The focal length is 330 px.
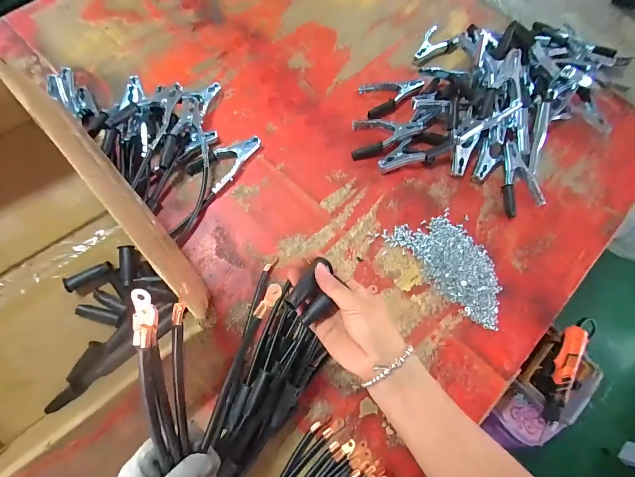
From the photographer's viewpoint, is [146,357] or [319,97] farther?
[319,97]

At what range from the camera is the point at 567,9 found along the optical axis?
86.0 cm

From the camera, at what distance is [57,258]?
0.489 m

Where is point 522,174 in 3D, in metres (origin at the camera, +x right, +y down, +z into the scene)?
(0.410, -0.128, 0.655)

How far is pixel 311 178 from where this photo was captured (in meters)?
0.636

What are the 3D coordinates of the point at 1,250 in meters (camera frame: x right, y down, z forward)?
(-0.457, 0.017, 0.466)

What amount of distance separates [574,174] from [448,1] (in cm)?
53.4

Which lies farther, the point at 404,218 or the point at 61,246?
the point at 404,218

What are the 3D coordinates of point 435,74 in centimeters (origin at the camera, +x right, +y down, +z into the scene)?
(25.4, -35.3, 70.1)

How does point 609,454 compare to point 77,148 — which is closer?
point 77,148

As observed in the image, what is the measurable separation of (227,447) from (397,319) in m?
0.326

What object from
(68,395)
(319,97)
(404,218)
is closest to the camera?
(68,395)

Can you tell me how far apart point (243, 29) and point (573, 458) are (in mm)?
1918

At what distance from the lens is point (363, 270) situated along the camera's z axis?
1.931 ft

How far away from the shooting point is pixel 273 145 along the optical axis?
65.5 centimetres

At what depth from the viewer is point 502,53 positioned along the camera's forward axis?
0.648m

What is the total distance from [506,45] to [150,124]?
71.1cm

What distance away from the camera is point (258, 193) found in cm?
62.1

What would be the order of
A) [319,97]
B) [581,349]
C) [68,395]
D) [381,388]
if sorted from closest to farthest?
[381,388]
[68,395]
[319,97]
[581,349]

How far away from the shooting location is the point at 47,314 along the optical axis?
1.573 feet

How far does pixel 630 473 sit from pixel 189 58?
202.7 centimetres

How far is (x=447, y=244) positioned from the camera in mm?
604

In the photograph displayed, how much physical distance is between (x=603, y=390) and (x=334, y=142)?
1.571 meters
